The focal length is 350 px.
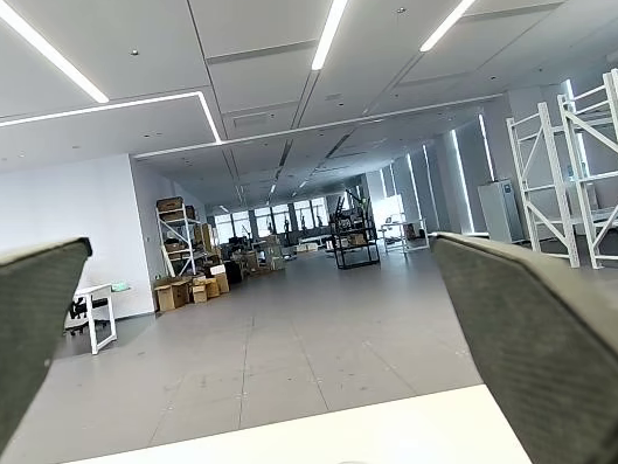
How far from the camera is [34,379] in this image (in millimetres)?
66

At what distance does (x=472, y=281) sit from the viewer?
0.254 ft

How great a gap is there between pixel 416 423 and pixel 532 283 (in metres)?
0.47

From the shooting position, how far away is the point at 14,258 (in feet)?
0.20

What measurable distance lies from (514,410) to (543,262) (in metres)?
0.03

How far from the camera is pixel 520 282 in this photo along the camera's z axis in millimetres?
63

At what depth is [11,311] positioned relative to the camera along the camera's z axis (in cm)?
5.9

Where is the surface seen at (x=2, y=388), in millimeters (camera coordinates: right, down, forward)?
(-53, 27, 57)

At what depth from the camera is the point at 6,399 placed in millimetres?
58

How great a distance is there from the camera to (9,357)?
0.06 metres

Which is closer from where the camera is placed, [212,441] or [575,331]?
[575,331]

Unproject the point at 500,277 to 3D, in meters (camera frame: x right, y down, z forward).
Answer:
(0.036, 0.009, 0.069)

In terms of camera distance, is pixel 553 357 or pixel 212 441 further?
pixel 212 441

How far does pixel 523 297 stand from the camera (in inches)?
2.49

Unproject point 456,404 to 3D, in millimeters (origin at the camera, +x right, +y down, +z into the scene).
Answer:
(196, 232, 483)

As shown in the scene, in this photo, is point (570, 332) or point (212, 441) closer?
point (570, 332)

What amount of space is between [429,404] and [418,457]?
4.12 inches

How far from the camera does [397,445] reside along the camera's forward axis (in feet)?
1.38

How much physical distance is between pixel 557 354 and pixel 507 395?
17mm
